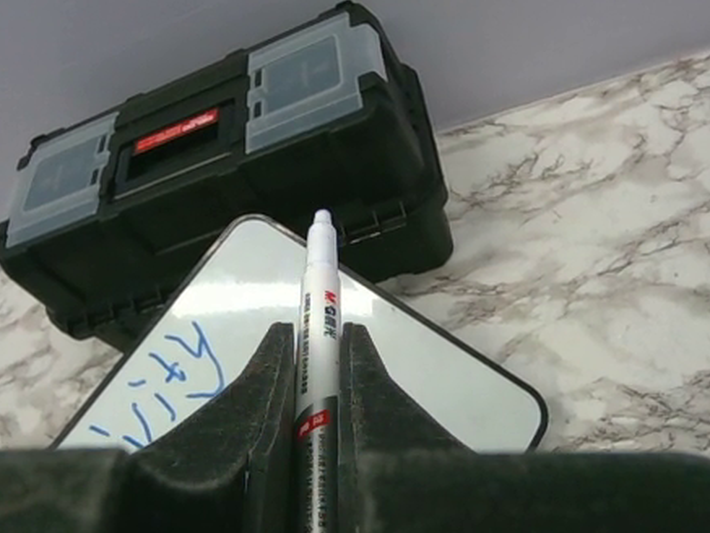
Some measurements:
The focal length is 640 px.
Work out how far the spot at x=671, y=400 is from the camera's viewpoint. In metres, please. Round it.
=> 0.49 m
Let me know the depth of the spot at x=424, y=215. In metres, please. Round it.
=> 0.55 m
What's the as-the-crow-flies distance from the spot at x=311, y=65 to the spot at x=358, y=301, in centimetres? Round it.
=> 21 cm
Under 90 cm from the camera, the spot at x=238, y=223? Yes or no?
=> yes
